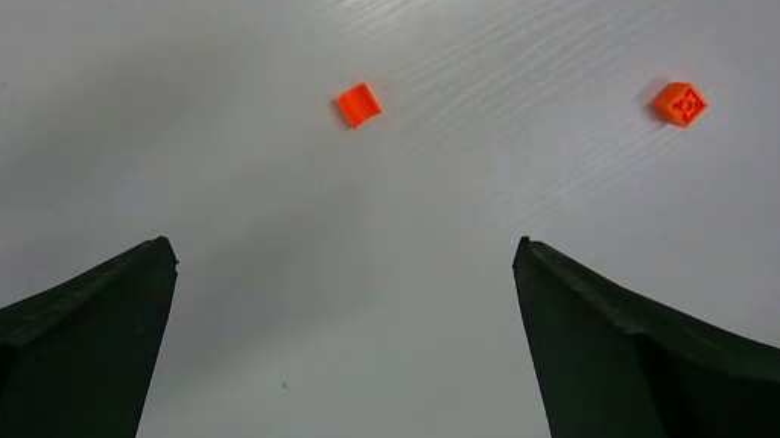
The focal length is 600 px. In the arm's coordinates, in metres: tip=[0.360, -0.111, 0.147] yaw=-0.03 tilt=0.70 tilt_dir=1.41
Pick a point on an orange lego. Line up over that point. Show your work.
Orange lego: pixel (678, 104)
Going straight down, the gripper lands at: (321, 169)
Error right in the picture ≈ 0.175 m
Error up in the picture ≈ 0.029 m
Picture right, in the arm's axes = (cos(yaw), sin(yaw)) = (cos(-0.03), sin(-0.03)) = (1.000, -0.030)
Picture up, in the arm's axes = (-sin(yaw), cos(yaw)) = (0.030, 1.000)
Move = error right × picture right + error up × picture up = 0.175 × (1.000, -0.030) + 0.029 × (0.030, 1.000) = (0.176, 0.024) m
Goal = tip + move = (0.360, -0.111) + (0.176, 0.024) = (0.536, -0.087) m
Length of the move = √(0.176² + 0.024²) = 0.178 m
Lined up already (within 0.02 m)? 0.178 ≥ 0.02, so no
